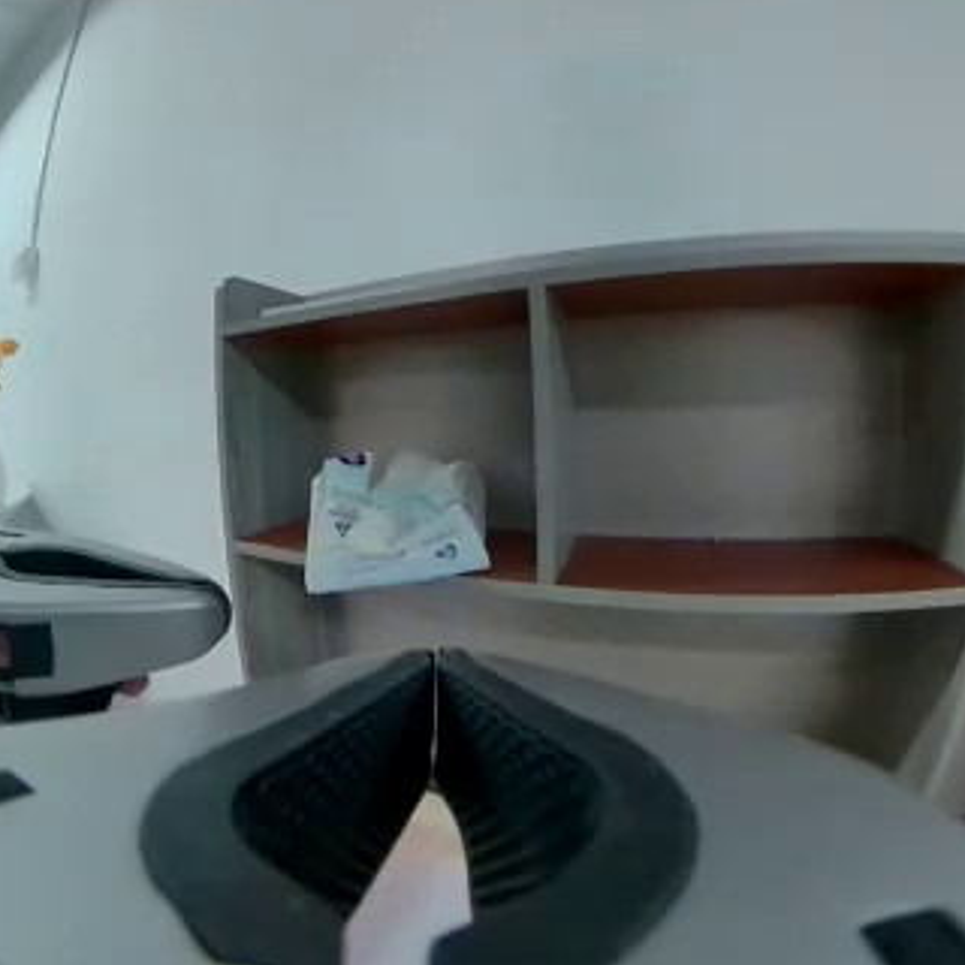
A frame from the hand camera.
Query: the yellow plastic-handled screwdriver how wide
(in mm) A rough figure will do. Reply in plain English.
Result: I can't see the yellow plastic-handled screwdriver here.
Query: Can you see a crumpled white plastic bag? (Y/N)
Result: Y
